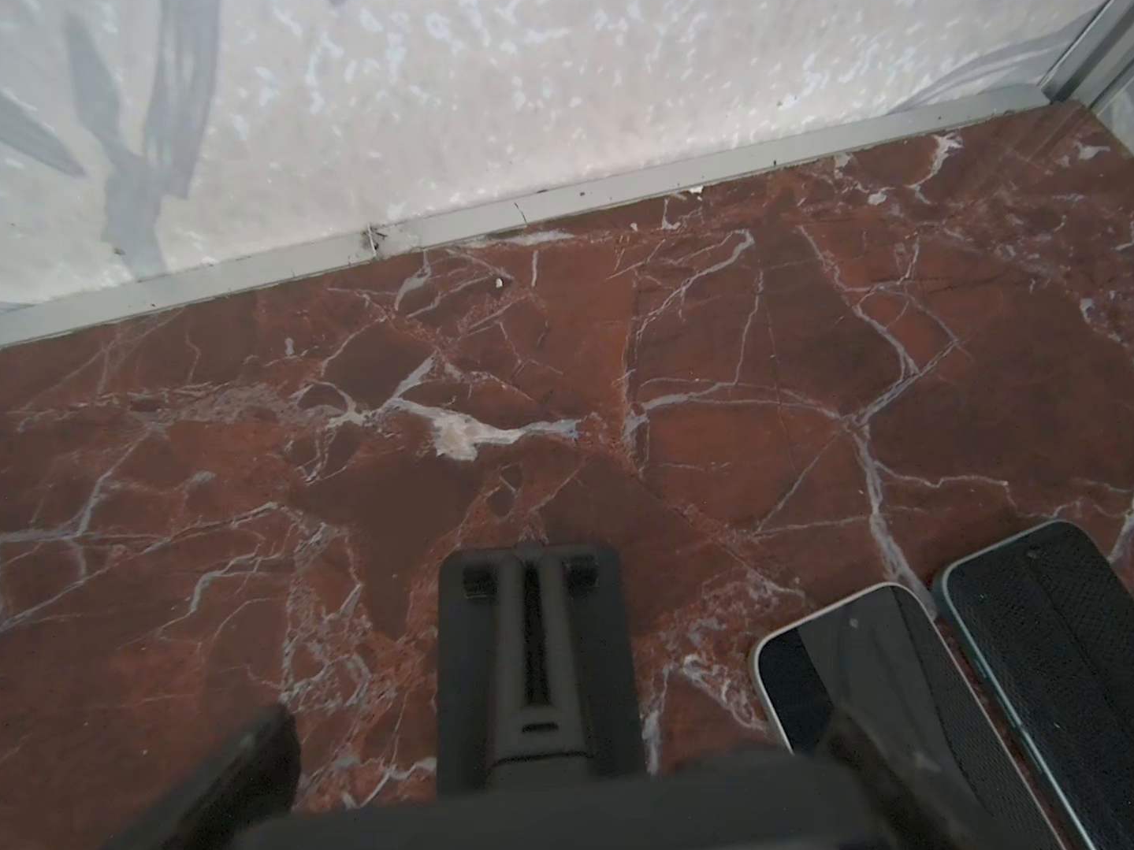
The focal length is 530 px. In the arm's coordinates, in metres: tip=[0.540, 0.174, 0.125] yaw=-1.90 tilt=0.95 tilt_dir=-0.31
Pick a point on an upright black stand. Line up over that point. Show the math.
Upright black stand: pixel (529, 654)
Spot straight below the gripper: (552, 729)
Gap right in the image ≈ -0.006 m
Gap up in the image ≈ 0.018 m
Image right, in the arm's axes = (cos(yaw), sin(yaw)) = (cos(-1.90), sin(-1.90)) = (-0.323, -0.946)
Image up, in the arm's axes = (-sin(yaw), cos(yaw)) = (0.946, -0.323)
Move = gap right * image right + gap up * image up = -0.006 * (-0.323, -0.946) + 0.018 * (0.946, -0.323) = (0.019, 0.000) m
Target = tip + move = (0.540, 0.174) + (0.019, 0.000) = (0.559, 0.174) m
Length of the move = sqrt(0.019^2 + 0.000^2) = 0.019 m
Already lined up (within 0.02 m)? 0.019 < 0.02, so yes
